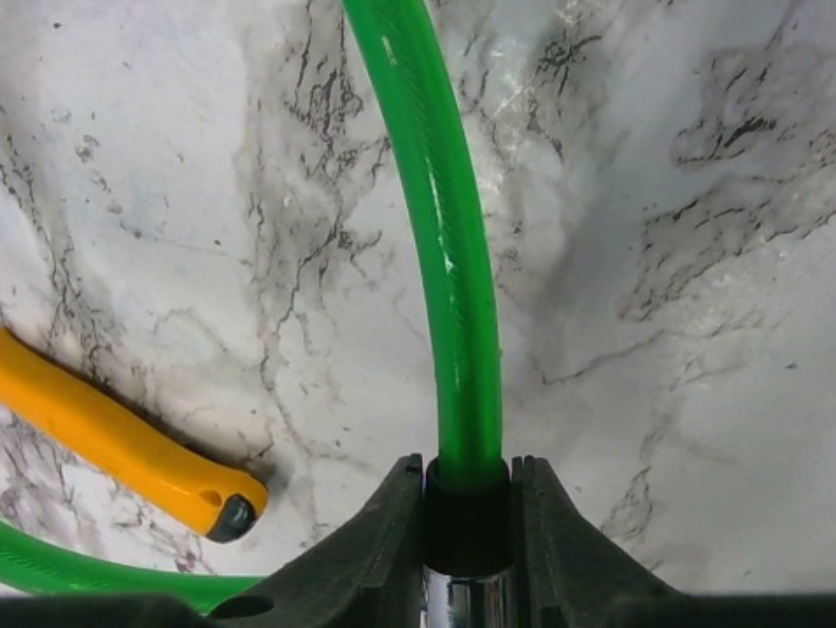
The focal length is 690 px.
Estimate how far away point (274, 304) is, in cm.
20.5
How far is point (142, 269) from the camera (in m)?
0.213
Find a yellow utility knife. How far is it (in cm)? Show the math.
Position in the image: (218, 502)
Endpoints: (77, 451), (109, 398)
Apparent size = sqrt((109 - 77)**2 + (451 - 398)**2) = 62 px
True size ~ 2.3 cm
Depth = focal length * true size / apparent size = 690 * 2.3 / 62 = 25.6 cm
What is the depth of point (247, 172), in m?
0.179
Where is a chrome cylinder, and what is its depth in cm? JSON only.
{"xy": [472, 609], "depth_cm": 14.0}
